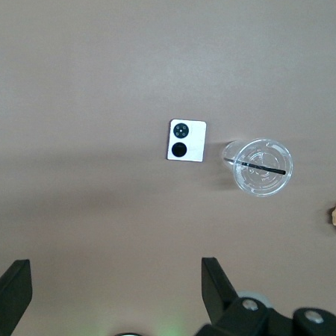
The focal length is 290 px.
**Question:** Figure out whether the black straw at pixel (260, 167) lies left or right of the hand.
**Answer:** right

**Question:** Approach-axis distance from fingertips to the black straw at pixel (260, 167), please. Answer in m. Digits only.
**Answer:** 0.319

